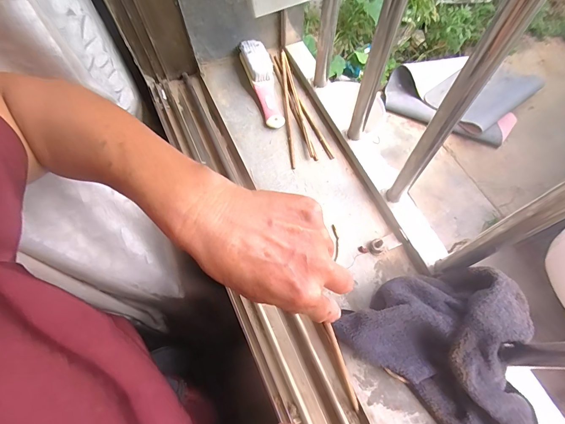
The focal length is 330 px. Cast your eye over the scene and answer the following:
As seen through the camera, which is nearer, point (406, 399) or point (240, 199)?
point (240, 199)

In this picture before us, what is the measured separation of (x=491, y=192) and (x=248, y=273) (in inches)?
62.60

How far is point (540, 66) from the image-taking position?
5.648ft

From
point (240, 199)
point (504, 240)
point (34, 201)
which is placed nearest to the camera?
point (240, 199)

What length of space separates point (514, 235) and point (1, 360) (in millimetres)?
1678

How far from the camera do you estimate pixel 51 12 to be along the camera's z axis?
0.316 m

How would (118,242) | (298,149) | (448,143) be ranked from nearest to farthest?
(118,242) → (298,149) → (448,143)

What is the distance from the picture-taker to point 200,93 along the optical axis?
51.2 cm

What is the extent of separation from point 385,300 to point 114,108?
1.035ft

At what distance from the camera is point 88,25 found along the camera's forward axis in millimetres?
368

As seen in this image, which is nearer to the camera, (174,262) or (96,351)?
(96,351)

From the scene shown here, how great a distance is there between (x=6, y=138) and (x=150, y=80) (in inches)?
11.49

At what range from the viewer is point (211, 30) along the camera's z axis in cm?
50.0

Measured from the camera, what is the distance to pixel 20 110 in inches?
9.61

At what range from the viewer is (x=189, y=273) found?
0.528m

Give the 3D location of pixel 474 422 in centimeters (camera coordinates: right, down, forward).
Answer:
(19.2, 21.2, 33.3)

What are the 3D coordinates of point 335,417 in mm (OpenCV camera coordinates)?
(53, 205, 331)

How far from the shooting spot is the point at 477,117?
1.658m

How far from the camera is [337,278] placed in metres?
0.230

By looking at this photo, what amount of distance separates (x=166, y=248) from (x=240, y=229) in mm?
332

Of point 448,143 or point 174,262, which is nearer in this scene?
point 174,262

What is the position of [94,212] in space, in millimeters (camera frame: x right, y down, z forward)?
(-223, 1, 393)

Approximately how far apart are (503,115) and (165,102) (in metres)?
1.656
